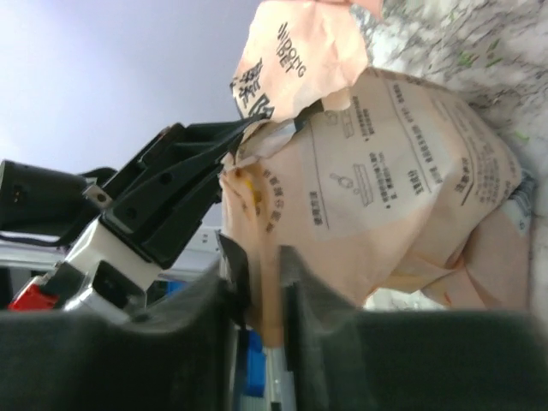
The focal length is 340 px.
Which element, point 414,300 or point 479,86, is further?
point 414,300

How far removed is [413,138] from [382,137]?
0.051ft

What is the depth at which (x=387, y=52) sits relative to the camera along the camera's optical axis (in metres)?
0.404

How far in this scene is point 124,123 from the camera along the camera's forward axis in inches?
33.61

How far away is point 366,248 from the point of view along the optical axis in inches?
6.03

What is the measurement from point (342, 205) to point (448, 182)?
0.052 meters

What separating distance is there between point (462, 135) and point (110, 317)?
0.225 m

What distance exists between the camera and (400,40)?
1.219 feet

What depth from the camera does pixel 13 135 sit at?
854 millimetres

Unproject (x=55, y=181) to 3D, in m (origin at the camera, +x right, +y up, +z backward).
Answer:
(-0.176, 0.021, -0.266)

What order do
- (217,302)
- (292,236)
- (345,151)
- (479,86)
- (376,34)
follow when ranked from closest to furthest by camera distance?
(217,302)
(292,236)
(345,151)
(479,86)
(376,34)

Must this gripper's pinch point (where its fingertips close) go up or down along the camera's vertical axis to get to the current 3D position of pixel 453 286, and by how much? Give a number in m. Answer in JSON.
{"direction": "down", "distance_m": 0.026}

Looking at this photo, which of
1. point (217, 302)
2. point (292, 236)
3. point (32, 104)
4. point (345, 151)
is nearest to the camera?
point (217, 302)

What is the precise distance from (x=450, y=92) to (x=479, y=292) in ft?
0.421

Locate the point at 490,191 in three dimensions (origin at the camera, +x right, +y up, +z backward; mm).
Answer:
(110, 8, -172)

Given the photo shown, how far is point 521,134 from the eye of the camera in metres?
0.195

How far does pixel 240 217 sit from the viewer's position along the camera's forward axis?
141 millimetres

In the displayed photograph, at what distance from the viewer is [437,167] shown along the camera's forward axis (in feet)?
0.534

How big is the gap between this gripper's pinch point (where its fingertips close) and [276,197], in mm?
25

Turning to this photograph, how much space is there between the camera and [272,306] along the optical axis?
0.391ft

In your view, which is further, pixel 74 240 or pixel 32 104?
pixel 32 104

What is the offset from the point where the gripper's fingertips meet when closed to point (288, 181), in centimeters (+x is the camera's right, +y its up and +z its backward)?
(1.3, 3.0, -1.3)

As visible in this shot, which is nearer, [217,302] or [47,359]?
[47,359]

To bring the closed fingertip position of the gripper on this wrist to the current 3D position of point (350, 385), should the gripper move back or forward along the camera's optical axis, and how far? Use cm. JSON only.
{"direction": "back", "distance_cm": 11.4}

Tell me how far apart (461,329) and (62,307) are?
0.222 metres

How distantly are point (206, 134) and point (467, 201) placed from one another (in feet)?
0.617

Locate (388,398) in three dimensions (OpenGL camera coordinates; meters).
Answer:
(0.010, -0.017, -0.029)
